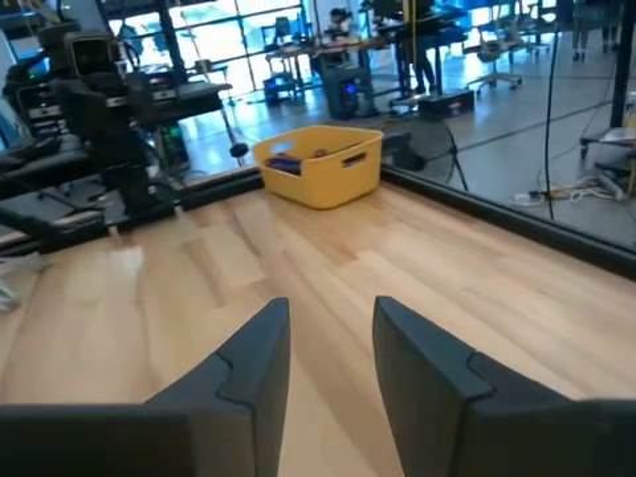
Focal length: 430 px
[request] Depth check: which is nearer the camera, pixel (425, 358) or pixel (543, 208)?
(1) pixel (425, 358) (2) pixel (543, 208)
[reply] 1
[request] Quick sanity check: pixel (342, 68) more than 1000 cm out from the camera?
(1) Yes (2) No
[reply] 2
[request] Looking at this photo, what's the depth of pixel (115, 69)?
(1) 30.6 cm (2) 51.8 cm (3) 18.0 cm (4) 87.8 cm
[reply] 2
